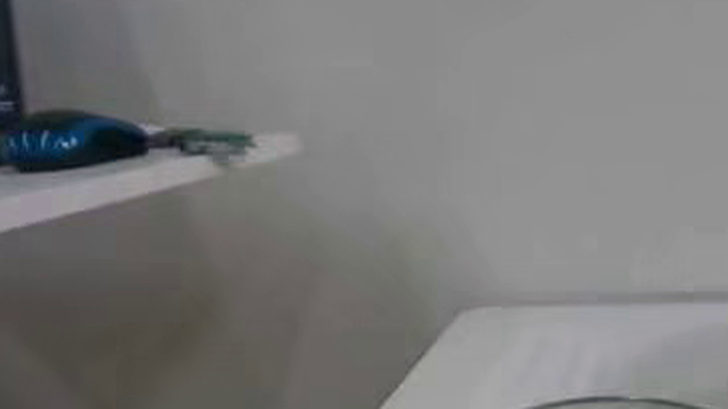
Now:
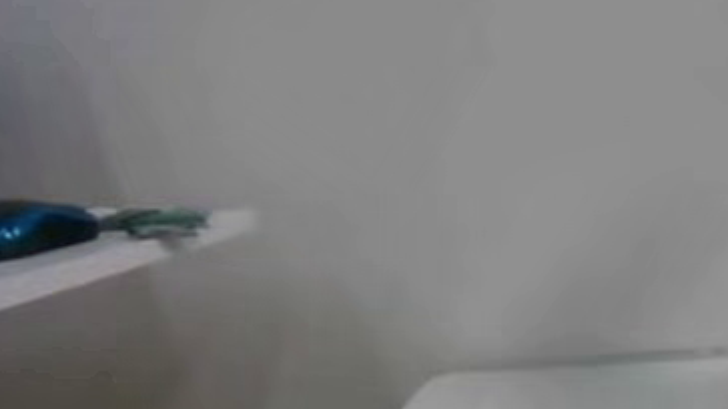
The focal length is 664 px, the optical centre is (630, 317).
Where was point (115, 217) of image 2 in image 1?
[164, 134]
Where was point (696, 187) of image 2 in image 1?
out of view
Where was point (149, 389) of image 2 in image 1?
[189, 313]
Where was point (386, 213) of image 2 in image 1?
[424, 144]
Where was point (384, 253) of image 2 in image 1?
[421, 185]
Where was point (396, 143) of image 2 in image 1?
[436, 72]
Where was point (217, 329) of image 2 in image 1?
[256, 256]
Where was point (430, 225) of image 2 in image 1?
[468, 157]
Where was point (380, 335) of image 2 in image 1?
[415, 267]
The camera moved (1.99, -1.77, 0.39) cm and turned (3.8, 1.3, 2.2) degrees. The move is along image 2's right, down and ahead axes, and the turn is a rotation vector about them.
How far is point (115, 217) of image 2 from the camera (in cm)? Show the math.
Match in image 1: (164, 134)
Lens distortion: small
With the camera's turn undone = (164, 134) rotated by (-3.8, -1.3, -2.2) degrees = (143, 196)
Disparity in x = 143 − 115 = 28 px
Pixels from centre = 143 − 630 = -487 px
Depth = (focal length × move right − pixels from centre × move ahead) / disparity = (664 × 1.99 − (-487) × 0.39) / 28 = (1321.36 − (-189.93)) / 28 = 1511.29 / 28 = 54.0 cm
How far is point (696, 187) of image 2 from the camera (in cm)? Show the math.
Match in image 1: out of view, so can't triangulate
Depth ≈ 69.0 cm
